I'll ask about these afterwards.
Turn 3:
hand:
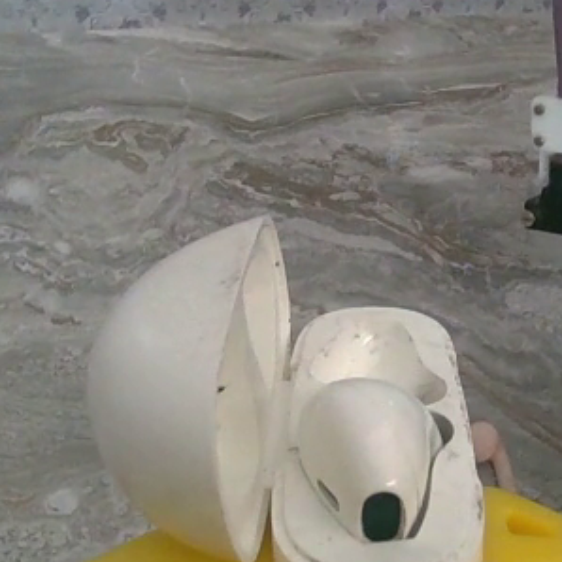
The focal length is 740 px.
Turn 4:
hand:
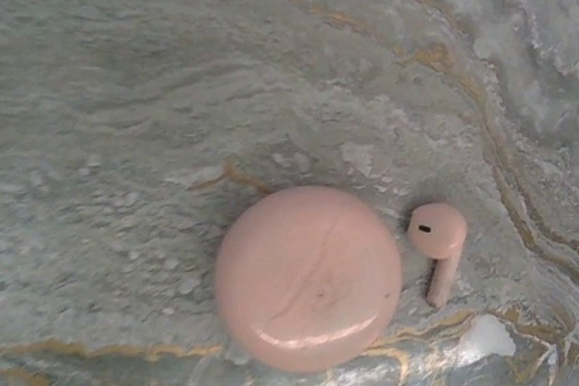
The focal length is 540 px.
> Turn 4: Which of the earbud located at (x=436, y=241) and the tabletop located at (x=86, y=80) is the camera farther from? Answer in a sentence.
Comparing the earbud located at (x=436, y=241) with the tabletop located at (x=86, y=80), the object at greater depth is the earbud.
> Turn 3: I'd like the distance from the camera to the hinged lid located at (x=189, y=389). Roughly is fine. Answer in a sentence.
The range from the camera to the hinged lid located at (x=189, y=389) is 0.06 meters.
